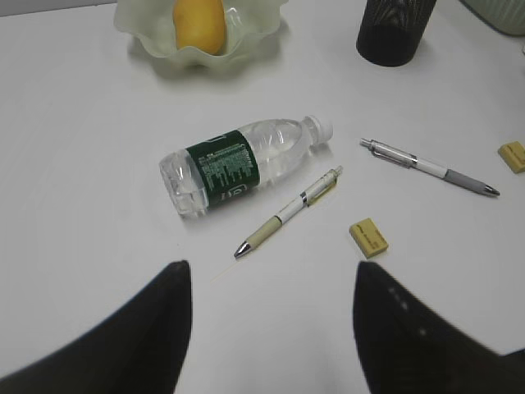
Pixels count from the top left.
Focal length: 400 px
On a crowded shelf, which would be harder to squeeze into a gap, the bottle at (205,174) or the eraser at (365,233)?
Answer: the bottle
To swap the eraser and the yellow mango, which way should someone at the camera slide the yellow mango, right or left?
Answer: right
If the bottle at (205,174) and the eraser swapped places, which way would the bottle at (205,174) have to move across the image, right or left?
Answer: right
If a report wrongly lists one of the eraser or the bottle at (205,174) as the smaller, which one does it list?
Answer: the bottle
